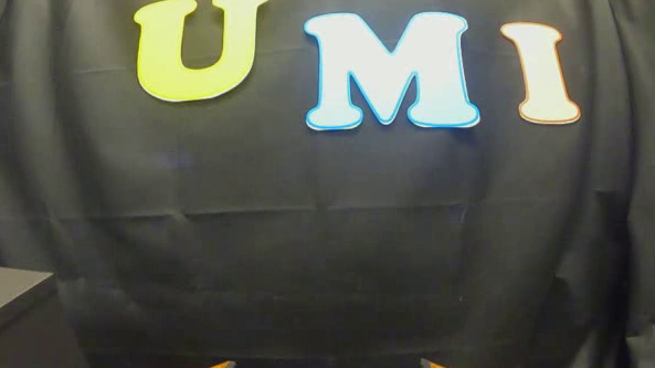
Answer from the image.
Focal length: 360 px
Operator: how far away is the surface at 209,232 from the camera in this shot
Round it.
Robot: 72 cm
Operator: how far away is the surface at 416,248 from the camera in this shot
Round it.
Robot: 72 cm
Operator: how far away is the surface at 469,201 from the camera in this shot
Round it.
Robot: 71 cm
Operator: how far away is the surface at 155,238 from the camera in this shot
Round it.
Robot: 71 cm
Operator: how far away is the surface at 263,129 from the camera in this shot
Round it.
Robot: 73 cm
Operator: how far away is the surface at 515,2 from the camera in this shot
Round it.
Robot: 70 cm
